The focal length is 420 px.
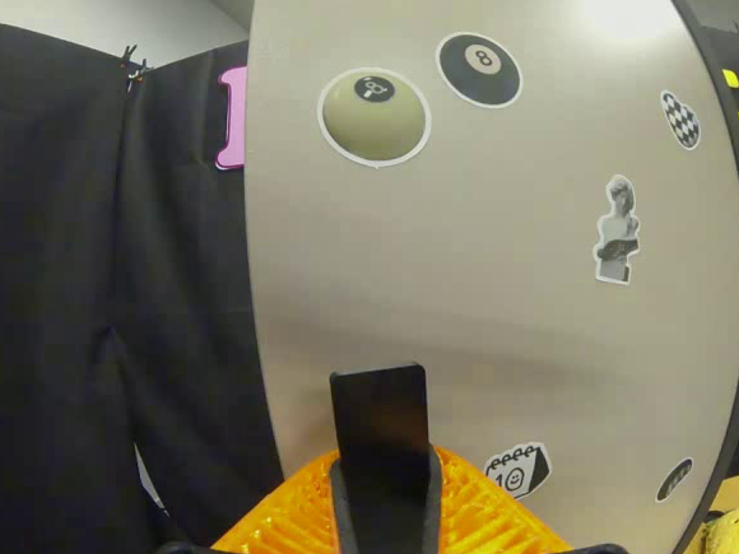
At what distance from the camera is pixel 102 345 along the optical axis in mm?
919

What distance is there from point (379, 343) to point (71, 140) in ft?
3.96

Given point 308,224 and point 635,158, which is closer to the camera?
point 308,224

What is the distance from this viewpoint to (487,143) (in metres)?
0.17

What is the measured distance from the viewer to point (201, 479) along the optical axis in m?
0.92

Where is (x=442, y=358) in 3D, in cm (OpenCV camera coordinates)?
(3.0, 3.8, 16.2)

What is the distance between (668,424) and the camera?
0.724 ft

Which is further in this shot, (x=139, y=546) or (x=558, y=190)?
(x=139, y=546)

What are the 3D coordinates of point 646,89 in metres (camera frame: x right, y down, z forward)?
(0.190, -0.151, 0.206)

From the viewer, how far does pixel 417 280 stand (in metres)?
0.16

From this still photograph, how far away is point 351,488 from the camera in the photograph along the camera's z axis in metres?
0.12

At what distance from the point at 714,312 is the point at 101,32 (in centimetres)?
225.3

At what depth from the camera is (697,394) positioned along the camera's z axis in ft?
0.74

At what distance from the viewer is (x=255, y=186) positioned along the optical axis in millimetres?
149

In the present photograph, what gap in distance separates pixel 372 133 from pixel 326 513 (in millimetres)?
157

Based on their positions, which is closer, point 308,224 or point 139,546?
point 308,224

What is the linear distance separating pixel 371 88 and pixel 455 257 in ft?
0.30
